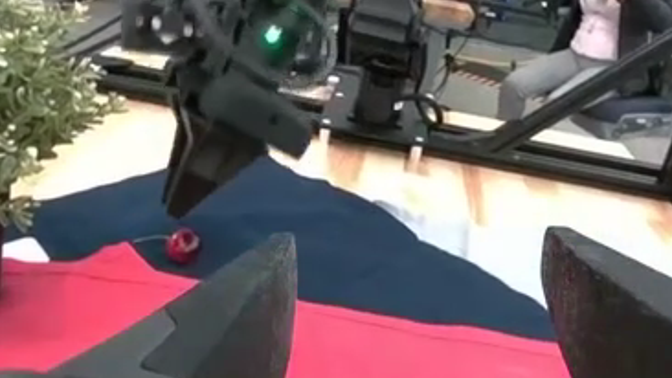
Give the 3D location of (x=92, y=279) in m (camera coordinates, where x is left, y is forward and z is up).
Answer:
(0.164, 0.414, -0.061)

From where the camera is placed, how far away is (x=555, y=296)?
10.0cm

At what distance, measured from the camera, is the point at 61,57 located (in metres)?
0.333

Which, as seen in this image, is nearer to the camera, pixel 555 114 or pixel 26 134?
pixel 26 134

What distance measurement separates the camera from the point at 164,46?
36.0 centimetres

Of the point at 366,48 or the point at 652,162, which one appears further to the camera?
the point at 652,162

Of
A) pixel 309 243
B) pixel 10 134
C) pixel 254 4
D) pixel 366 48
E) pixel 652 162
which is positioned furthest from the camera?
pixel 652 162

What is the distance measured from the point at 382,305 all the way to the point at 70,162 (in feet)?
1.090

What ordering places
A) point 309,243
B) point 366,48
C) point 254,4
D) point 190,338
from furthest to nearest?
point 366,48
point 309,243
point 254,4
point 190,338

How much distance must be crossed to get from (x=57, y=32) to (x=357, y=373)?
0.861 feet

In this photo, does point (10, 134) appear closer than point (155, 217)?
Yes

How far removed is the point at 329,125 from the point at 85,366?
658mm

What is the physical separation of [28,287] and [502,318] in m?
0.330

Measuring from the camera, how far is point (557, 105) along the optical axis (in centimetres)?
68.2

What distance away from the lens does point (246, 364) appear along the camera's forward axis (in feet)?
0.255

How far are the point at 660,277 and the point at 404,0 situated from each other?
0.576 m

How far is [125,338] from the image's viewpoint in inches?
2.68

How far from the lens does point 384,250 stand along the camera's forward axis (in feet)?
1.653

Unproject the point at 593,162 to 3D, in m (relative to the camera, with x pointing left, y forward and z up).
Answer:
(-0.328, 0.738, 0.034)

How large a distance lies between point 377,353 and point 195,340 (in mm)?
331

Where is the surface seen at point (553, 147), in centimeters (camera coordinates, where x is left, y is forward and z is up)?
(-28.0, 75.0, 5.3)

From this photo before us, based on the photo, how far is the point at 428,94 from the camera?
2.357 ft

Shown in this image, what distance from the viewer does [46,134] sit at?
329mm
